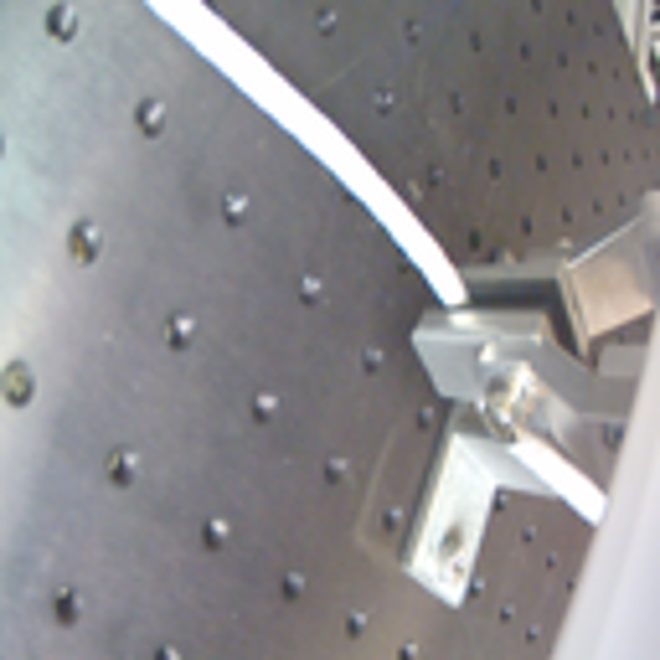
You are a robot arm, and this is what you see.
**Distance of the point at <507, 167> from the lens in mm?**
About 186 millimetres.

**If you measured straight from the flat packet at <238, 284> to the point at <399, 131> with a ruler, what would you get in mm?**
No flat packet in view, so I can't say.

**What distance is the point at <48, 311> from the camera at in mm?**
About 94 millimetres.

